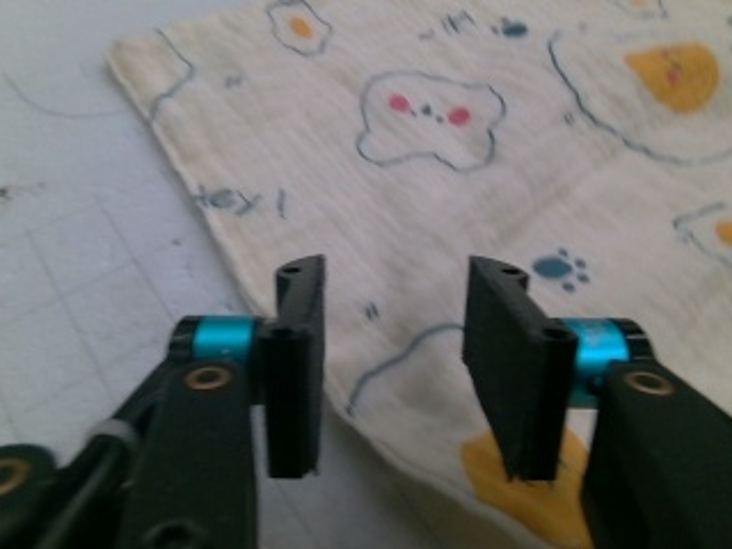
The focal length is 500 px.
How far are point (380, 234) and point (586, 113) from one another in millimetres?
105

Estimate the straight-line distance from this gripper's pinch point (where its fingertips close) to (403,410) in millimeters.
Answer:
26

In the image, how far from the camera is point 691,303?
148 mm

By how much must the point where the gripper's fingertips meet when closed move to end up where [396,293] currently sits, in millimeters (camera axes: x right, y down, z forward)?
(3, -2, 23)

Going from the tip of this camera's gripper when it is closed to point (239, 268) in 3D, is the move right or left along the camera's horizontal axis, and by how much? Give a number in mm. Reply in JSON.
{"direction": "left", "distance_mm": 40}

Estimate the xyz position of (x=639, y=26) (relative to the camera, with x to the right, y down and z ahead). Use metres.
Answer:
(0.128, -0.116, 0.236)

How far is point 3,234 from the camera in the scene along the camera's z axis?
131mm

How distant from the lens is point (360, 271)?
13.9 centimetres

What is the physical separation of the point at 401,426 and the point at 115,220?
0.097 meters

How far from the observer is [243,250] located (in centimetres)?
13.8

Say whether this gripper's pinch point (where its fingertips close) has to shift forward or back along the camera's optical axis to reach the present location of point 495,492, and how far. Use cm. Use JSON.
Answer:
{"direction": "back", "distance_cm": 2.1}

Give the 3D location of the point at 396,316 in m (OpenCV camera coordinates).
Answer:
(0.008, 0.011, 0.133)

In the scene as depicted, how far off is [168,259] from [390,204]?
0.067 meters

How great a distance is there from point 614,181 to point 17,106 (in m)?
0.201

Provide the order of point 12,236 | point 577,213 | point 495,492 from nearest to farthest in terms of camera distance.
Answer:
point 495,492, point 12,236, point 577,213

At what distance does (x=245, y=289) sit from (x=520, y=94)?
0.133 m

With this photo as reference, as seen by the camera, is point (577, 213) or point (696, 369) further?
point (577, 213)

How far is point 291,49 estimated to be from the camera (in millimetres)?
193

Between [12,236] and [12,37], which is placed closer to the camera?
[12,236]

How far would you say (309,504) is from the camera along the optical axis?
10.5cm

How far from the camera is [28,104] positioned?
0.520ft

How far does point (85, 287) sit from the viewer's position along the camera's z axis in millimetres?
125

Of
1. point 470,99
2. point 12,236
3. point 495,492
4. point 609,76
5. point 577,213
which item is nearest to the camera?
point 495,492

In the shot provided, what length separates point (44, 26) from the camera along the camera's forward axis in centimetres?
18.2

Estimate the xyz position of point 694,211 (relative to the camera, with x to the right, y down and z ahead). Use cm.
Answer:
(11.0, -2.1, 16.9)

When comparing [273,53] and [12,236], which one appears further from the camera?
[273,53]

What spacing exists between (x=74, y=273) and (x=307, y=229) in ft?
0.208
